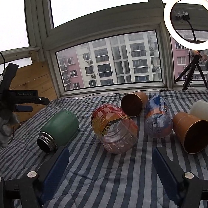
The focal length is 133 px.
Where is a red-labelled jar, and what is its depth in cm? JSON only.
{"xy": [114, 130], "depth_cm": 24.5}
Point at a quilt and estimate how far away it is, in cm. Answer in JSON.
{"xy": [120, 188], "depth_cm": 18.9}
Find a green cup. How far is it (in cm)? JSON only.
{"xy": [58, 130], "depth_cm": 30.8}
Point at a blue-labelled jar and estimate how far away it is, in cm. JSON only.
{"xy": [158, 119], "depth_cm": 26.7}
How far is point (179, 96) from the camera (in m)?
0.47
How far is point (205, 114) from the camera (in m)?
0.23
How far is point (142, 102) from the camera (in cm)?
37.2
